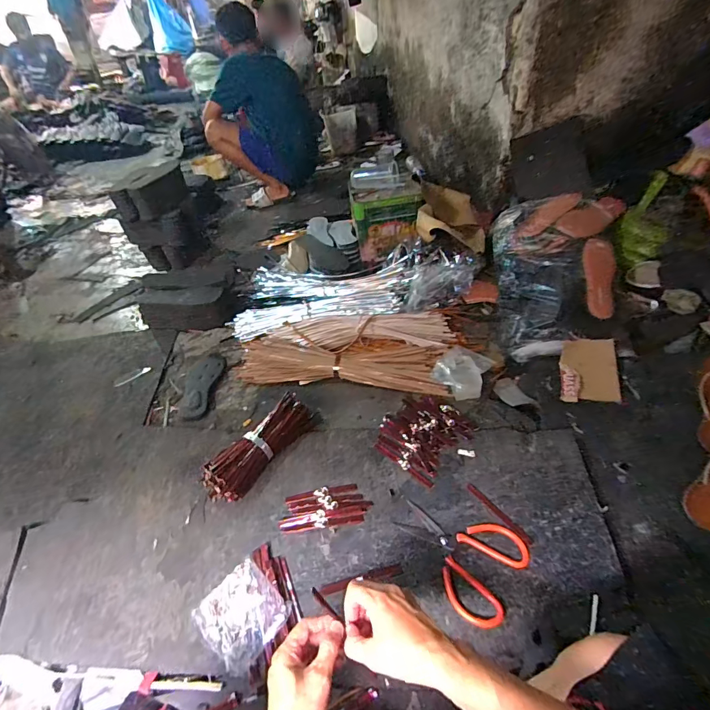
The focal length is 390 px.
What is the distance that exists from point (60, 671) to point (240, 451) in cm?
41.3

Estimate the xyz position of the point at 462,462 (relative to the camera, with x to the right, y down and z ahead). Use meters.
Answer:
(0.208, 0.209, 0.765)

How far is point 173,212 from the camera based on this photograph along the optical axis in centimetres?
141.0

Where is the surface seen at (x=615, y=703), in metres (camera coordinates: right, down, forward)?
(0.251, 0.336, 0.379)

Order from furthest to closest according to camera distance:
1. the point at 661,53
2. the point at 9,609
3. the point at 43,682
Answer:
the point at 661,53
the point at 9,609
the point at 43,682

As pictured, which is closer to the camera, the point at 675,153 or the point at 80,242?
the point at 675,153

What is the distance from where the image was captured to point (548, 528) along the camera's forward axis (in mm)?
667

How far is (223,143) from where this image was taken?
5.321 ft

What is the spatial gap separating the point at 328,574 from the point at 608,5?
1.331 metres

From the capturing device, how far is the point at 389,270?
1217mm

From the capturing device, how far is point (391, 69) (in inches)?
81.69

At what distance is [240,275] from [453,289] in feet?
2.443

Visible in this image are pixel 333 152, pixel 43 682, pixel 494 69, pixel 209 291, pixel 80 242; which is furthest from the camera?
pixel 333 152

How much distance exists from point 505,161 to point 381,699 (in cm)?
126.3

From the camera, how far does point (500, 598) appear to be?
0.606 metres

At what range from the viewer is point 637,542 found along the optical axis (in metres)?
0.680

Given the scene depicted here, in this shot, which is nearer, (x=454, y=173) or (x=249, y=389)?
(x=249, y=389)

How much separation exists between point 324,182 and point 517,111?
96.9 centimetres

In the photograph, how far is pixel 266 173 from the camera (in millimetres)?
1732

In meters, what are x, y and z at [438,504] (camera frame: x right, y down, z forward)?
(0.153, 0.272, 0.717)

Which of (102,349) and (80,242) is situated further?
(80,242)

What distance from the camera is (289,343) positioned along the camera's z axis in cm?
104.8

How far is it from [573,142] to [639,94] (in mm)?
164
